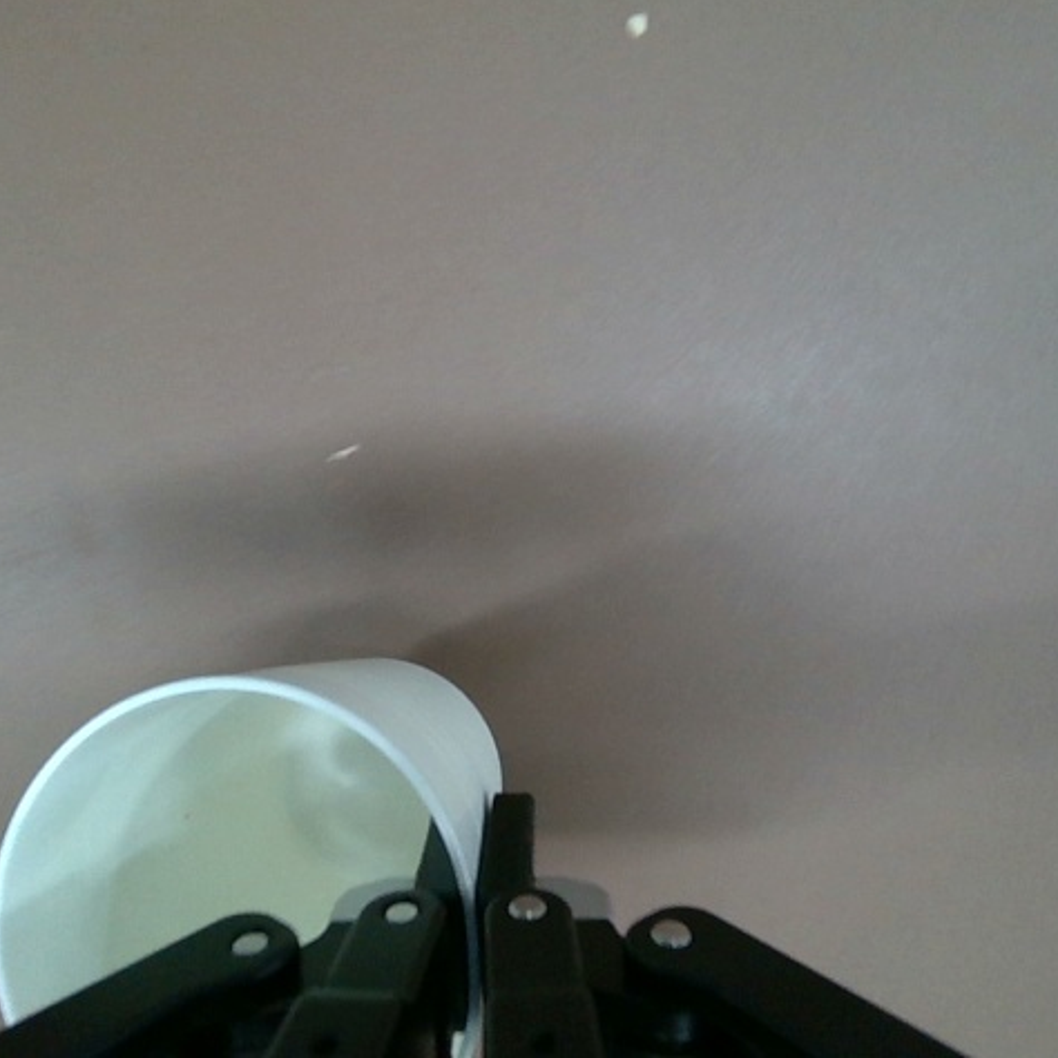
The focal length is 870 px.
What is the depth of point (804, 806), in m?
0.224
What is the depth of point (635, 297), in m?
0.216
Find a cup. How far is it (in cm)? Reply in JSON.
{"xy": [264, 791], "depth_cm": 20.4}
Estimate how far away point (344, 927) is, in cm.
12.2
